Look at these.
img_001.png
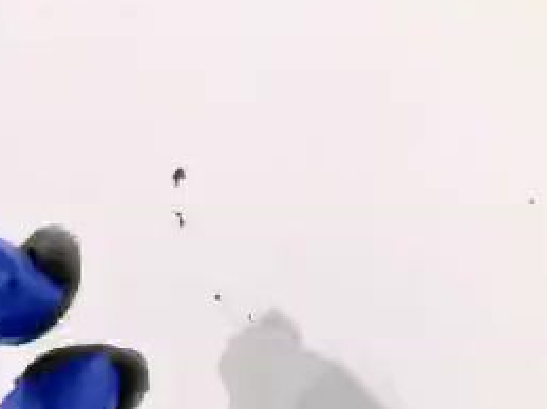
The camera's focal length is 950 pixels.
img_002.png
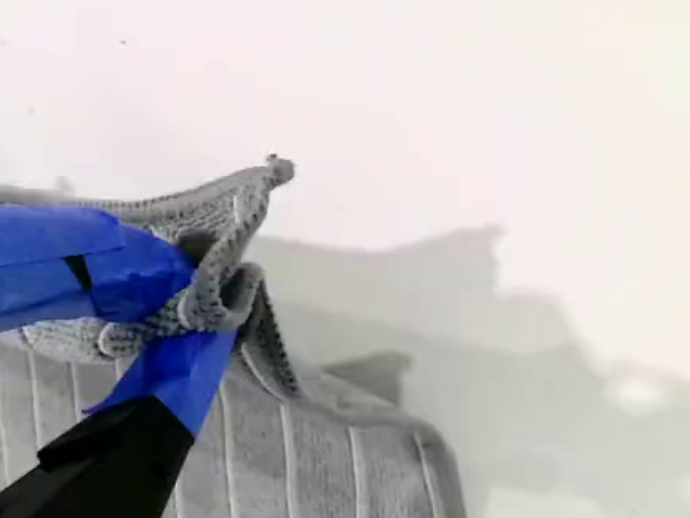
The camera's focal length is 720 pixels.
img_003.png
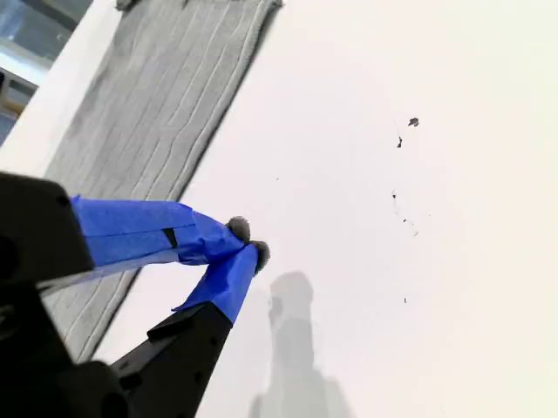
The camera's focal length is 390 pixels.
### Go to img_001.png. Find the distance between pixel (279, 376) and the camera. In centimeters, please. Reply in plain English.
The depth is 15.5 cm.

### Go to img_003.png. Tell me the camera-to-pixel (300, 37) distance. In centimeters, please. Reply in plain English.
Pixel (300, 37) sits about 22.0 cm away.

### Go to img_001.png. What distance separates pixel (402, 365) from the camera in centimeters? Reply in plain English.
Roughly 13.5 cm from the viewpoint.

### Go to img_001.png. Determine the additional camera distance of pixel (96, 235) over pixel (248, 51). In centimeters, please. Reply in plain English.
Pixel (96, 235) is 3.5 cm farther back.

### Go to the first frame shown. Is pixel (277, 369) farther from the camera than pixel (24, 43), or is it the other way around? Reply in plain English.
It's pixel (24, 43).

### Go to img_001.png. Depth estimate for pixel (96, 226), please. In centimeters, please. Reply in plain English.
It's 21.4 cm away.

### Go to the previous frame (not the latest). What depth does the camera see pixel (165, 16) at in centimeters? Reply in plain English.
It's roughly 23.6 cm from the lens.

